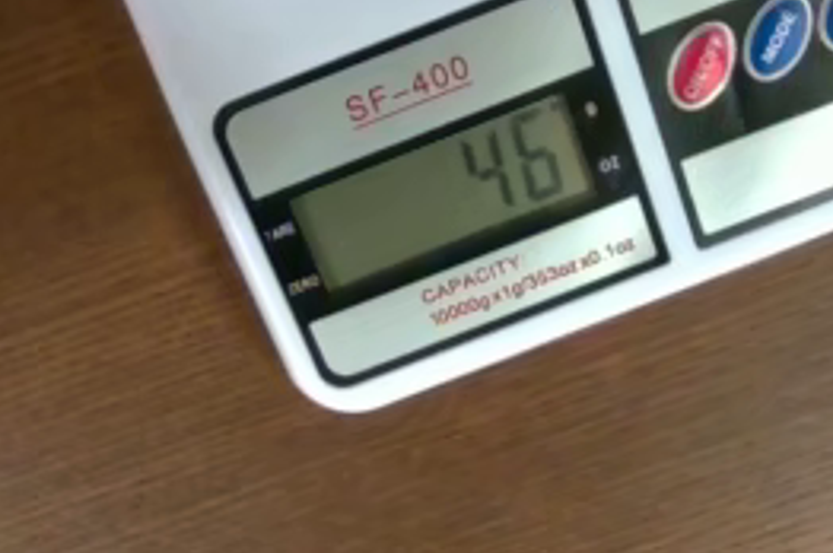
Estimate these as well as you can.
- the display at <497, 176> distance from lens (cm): 18.6
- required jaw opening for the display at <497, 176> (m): 0.018
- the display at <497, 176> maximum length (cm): 5.2
